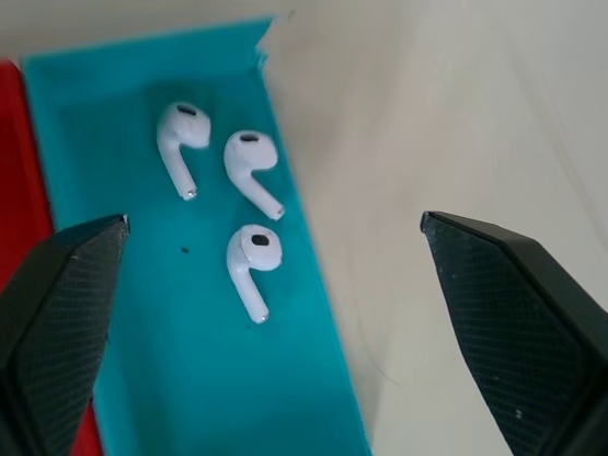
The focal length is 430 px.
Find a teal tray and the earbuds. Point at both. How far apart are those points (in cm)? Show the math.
Teal tray: at (197, 369), depth ≈ 15.4 cm
Earbuds: at (241, 187), depth ≈ 16.3 cm
Offset across the image ≈ 6.7 cm
Depth offset = 16.3 - 15.4 = 0.9 cm
Distance = √(offset across the image² + depth offset²) = √(6.7² + 0.9²) = 6.8 cm
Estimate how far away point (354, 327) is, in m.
0.169
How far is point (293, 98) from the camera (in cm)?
18.3
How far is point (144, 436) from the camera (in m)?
0.147
